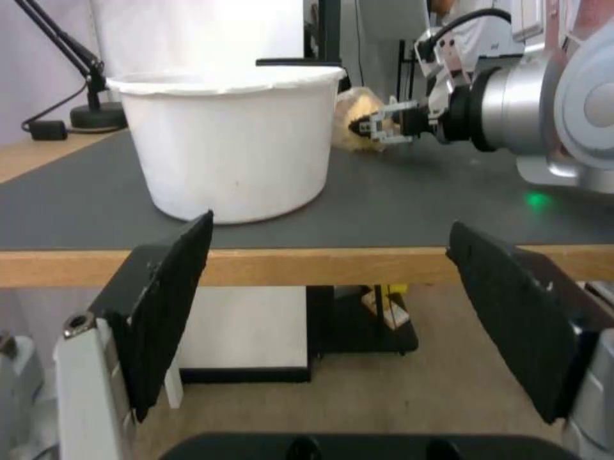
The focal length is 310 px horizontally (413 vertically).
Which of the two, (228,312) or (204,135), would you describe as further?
(228,312)

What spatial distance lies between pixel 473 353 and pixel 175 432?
1185mm

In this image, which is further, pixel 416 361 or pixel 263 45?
pixel 416 361

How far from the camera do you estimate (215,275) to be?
27.3cm

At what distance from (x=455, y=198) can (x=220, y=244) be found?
252mm

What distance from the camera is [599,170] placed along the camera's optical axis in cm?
27.1

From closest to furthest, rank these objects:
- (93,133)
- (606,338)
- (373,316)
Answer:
(606,338)
(93,133)
(373,316)

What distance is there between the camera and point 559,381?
0.075 meters

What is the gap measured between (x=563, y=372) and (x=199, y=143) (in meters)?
0.246

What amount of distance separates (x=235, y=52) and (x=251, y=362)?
814 millimetres

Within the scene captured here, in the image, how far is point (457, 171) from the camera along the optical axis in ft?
1.332

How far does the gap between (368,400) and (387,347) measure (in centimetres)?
20.9

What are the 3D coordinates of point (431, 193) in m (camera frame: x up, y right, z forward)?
(0.033, 0.143, 0.355)

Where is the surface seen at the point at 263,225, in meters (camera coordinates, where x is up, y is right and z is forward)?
(0.004, -0.041, 0.298)

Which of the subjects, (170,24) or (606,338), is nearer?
(606,338)

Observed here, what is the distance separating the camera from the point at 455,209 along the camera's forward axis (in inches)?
12.64

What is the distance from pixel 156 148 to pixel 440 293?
5.277ft

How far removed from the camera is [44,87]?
2.686ft

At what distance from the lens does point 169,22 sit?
808mm

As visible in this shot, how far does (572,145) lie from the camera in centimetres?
26.8

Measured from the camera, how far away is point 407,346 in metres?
1.283

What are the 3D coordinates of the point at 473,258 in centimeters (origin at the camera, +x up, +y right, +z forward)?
(-0.7, 6.0, 11.2)

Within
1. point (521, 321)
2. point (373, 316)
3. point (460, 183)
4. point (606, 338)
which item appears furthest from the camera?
point (373, 316)
